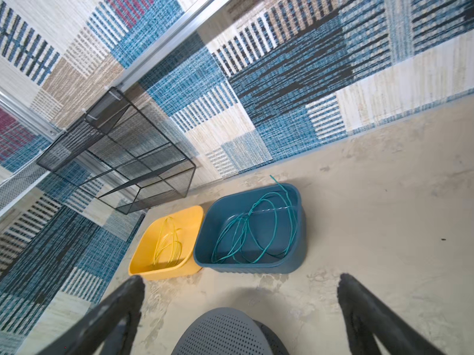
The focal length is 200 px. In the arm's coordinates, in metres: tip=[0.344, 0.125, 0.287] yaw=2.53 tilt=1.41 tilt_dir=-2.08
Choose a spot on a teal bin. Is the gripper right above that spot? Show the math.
Teal bin: at (252, 268)
Going straight down, the gripper lands: below the picture
Error right in the picture ≈ -0.103 m
Error up in the picture ≈ 0.139 m
Picture right, in the arm's axes = (cos(yaw), sin(yaw)) = (cos(2.53), sin(2.53)) = (-0.819, 0.574)
Picture up, in the arm's axes = (-sin(yaw), cos(yaw)) = (-0.574, -0.819)
Move = error right · picture right + error up · picture up = -0.103 · (-0.819, 0.574) + 0.139 · (-0.574, -0.819) = (0.005, -0.173) m
Target = tip + move = (0.344, 0.125) + (0.005, -0.173) = (0.349, -0.048) m
Distance to move = √(0.005² + (-0.173)²) = 0.173 m
Lined up (within 0.02 m)? 0.173 ≥ 0.02, so no
